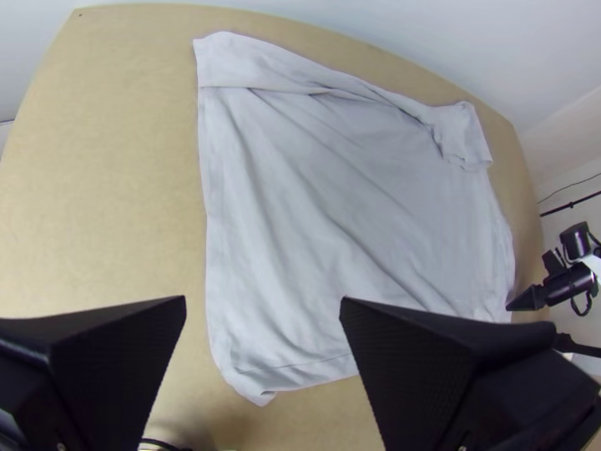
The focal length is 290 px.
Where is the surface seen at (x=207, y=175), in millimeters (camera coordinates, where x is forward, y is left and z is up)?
(307, 103, 56)

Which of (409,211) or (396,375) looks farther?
(409,211)

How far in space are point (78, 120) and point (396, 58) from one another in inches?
23.51

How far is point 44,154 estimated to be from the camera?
0.763 ft

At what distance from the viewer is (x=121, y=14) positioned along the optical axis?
12.28 inches

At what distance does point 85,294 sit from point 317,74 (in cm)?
42.9

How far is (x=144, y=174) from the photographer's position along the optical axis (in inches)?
11.01

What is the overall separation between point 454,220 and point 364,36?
411mm

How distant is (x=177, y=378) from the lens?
24.3 centimetres

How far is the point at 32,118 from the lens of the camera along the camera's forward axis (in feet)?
0.758

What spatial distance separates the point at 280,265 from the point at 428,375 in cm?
26.3

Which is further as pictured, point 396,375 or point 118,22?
point 118,22

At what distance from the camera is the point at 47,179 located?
0.756 ft

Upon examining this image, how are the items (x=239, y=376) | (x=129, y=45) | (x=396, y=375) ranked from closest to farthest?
(x=396, y=375) → (x=239, y=376) → (x=129, y=45)

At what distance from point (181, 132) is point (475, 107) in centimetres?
72.6

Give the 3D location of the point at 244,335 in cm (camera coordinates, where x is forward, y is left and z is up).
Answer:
(28.1, 5.5, -11.4)

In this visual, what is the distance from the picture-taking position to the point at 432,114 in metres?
0.490

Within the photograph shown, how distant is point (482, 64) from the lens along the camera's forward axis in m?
0.563

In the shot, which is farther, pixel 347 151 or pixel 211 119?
pixel 347 151

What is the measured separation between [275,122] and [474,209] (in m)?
0.407

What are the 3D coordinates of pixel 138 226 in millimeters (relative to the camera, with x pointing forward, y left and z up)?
(265, 165, -1)

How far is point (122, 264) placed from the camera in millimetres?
249

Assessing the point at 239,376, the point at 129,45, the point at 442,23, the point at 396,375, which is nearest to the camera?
the point at 396,375
